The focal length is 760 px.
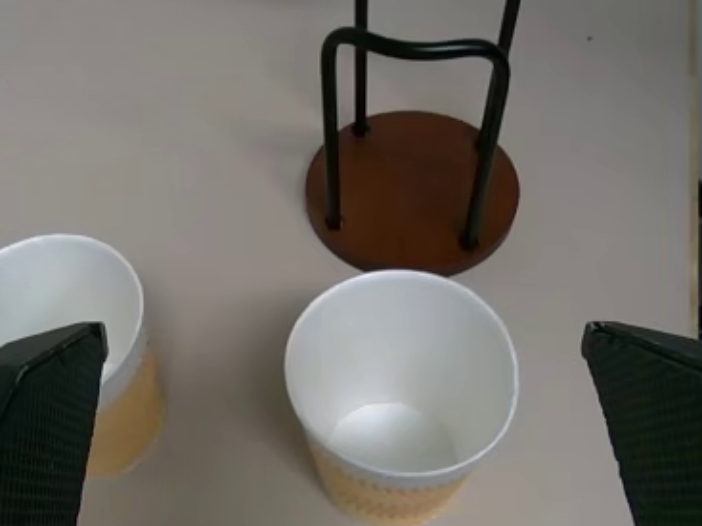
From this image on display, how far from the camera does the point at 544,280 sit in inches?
14.13

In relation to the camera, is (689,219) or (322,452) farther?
(689,219)

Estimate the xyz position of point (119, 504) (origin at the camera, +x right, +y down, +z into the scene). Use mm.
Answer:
(-94, 99, 296)

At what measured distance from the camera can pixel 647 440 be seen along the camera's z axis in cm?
9.2

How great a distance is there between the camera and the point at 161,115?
0.422m

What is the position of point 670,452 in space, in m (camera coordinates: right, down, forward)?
(0.035, 0.021, 0.086)

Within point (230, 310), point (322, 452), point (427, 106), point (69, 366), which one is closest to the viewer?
point (69, 366)

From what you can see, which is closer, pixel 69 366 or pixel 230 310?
pixel 69 366

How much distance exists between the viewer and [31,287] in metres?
0.277

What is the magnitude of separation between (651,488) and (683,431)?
11 millimetres

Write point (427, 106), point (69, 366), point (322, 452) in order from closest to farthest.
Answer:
point (69, 366)
point (322, 452)
point (427, 106)

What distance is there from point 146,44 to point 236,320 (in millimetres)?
208

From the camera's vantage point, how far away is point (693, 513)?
0.081m

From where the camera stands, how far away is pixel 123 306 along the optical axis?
273mm

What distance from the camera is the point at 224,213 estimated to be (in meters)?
0.382

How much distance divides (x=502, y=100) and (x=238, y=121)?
167mm

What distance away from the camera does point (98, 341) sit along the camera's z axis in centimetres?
9.8

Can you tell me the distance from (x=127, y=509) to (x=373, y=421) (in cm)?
10.7

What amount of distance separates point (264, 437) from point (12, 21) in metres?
0.335

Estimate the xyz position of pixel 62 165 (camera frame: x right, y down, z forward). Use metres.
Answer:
(-0.159, -0.054, 0.403)

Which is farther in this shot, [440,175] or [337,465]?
[440,175]

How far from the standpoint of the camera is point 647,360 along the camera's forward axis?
0.302 feet

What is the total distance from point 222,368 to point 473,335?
0.399 feet
